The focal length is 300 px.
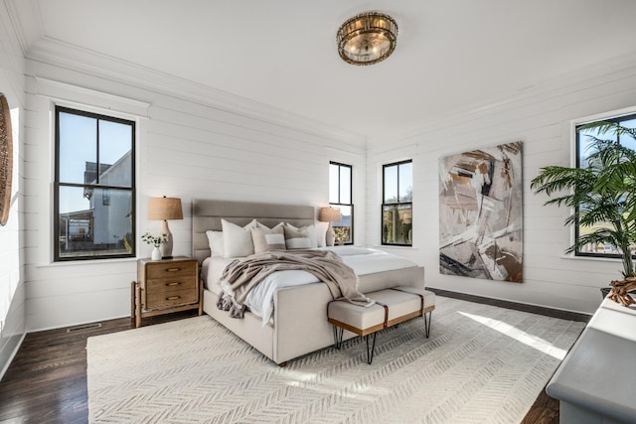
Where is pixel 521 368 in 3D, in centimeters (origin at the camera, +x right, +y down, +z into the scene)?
(162, 125, 240)

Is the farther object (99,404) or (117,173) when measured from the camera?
(117,173)

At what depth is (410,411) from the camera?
1880 millimetres

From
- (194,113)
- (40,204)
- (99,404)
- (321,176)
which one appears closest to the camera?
(99,404)

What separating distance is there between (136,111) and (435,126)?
15.1ft

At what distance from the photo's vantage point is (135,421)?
1.78 m

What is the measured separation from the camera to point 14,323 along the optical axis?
2639mm

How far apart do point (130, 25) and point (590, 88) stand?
5222mm

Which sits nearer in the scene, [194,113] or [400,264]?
[400,264]

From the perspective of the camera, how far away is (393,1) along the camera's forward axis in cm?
253

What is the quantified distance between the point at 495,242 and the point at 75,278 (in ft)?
17.8

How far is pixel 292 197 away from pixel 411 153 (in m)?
2.40

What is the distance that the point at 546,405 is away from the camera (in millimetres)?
1938

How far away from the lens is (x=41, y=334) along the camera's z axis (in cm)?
304

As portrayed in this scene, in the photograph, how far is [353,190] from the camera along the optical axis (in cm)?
636

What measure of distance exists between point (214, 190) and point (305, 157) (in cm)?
183

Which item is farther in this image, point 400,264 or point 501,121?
point 501,121

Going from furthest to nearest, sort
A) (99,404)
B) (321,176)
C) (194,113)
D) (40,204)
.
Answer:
(321,176) → (194,113) → (40,204) → (99,404)

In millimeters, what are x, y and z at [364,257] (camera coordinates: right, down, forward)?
(539, 533, 3512)

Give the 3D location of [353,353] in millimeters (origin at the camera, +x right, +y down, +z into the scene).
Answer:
(314, 1263, 2676)

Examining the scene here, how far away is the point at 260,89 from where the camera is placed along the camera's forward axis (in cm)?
423

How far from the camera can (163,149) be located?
395 centimetres

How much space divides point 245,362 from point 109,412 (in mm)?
945
